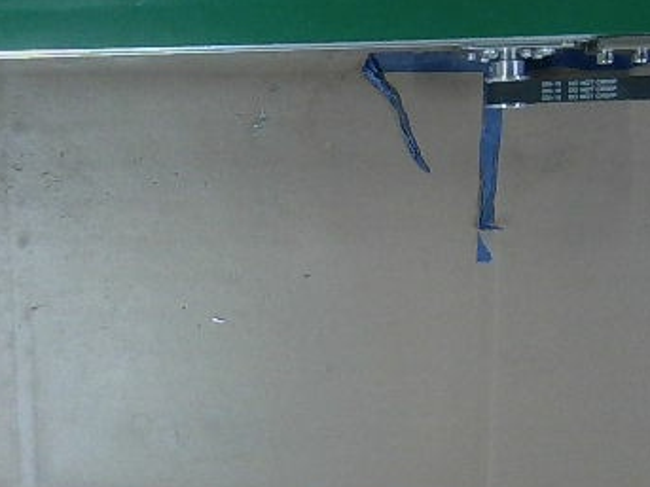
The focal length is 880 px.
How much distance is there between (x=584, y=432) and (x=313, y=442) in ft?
0.471

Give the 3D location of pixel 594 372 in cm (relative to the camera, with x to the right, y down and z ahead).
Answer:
(14.1, 6.7, 45.8)

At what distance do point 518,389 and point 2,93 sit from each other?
308 millimetres

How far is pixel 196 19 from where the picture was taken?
37.6 centimetres

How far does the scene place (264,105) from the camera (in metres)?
0.448

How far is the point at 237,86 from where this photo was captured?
44.7 centimetres

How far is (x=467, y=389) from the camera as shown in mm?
462

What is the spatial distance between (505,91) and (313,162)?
10.5cm

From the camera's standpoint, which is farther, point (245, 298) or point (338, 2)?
point (245, 298)

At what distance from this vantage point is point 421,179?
449mm

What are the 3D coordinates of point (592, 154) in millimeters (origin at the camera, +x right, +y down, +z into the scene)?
(134, -45, 443)

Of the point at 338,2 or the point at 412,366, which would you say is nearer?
the point at 338,2

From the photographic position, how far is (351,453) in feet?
1.540

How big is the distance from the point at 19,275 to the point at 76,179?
0.061 metres

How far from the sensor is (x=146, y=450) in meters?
0.474

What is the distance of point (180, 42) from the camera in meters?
0.377

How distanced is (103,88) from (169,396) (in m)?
0.165

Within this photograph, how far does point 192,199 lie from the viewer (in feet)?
1.496

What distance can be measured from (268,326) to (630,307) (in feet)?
0.616

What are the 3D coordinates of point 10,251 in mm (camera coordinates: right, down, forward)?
(-166, 4, 464)
